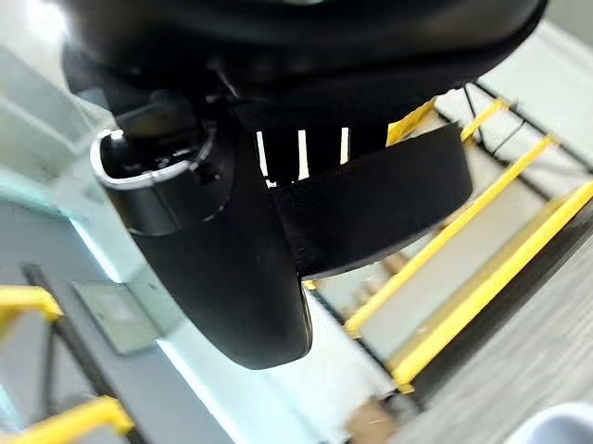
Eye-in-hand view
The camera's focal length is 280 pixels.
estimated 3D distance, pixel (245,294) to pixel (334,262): 26 millimeters.
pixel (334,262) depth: 78 millimeters.
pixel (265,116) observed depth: 61 millimeters.
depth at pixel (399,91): 54 millimeters.
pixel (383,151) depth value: 90 millimeters.
